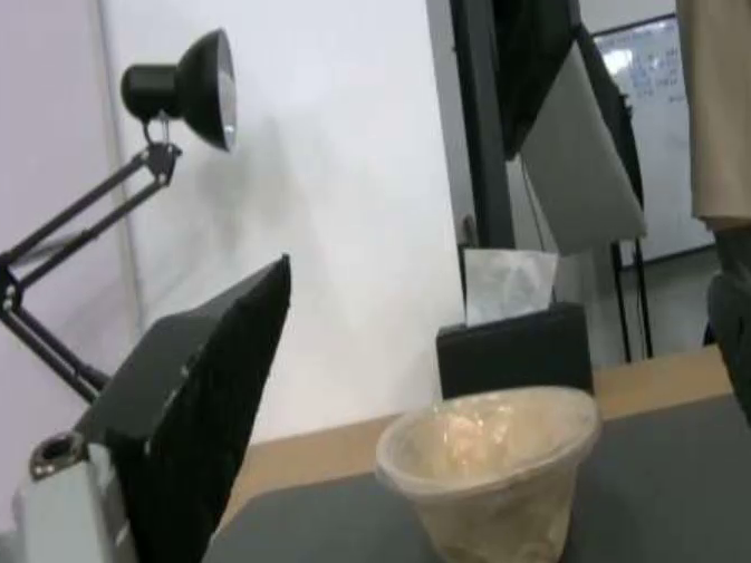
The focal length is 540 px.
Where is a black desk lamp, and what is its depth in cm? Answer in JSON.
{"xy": [193, 90], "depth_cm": 70.3}
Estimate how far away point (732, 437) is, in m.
0.47
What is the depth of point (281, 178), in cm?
90.3
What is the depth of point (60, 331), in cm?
86.7
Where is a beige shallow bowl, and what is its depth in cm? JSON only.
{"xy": [488, 516], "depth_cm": 28.4}
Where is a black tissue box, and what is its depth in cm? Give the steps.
Pixel: (540, 349)
Edge pixels: (438, 353), (588, 347)
Apparent span = sqrt((588 - 438)^2 + (353 - 347)^2) = 150 px
Physical span: about 19.3 cm
Depth = focal length * physical span / apparent span = 540 * 19.3 / 150 = 69.5 cm
